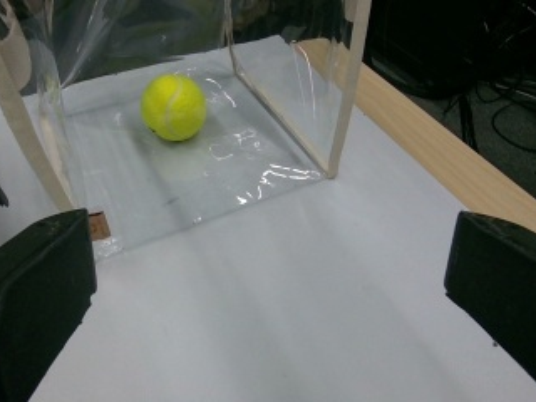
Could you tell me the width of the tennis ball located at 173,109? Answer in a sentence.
I'd say 6.2 cm.
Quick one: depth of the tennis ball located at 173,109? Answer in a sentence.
The camera is 34.8 cm from the tennis ball located at 173,109.
